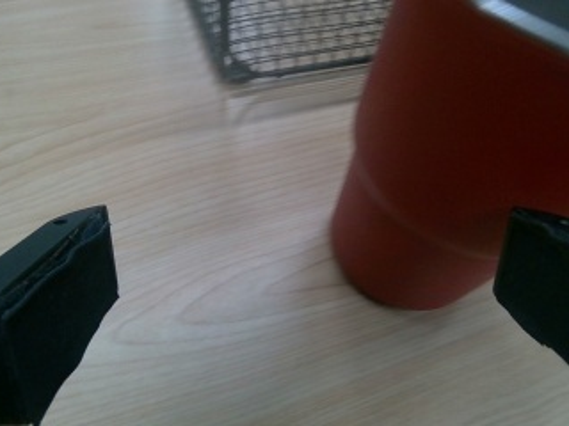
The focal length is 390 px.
1. how far apart the red cup located at x=493, y=151 and pixel x=379, y=380
Use metres. Roughly is fine. Return JSON.
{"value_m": 0.11}
2. Range to the red cup located at x=493, y=151? Use metres. Roughly is fine. Return JSON.
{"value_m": 0.09}
3. Is pixel x=70, y=205 more than 0.4m from where the picture was taken? Return JSON.
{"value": false}
4. From this vantage point, how far off is pixel x=338, y=386? Use metres. Roughly is fine. Return JSON.
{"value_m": 0.16}
5. Looking at this photo, what's the depth of pixel x=379, y=380? Use metres. Roughly is fine. Return JSON.
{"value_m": 0.16}
6. What's the z-distance of pixel x=203, y=403 from the camera? Use metres. Roughly is fine. Return JSON.
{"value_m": 0.15}
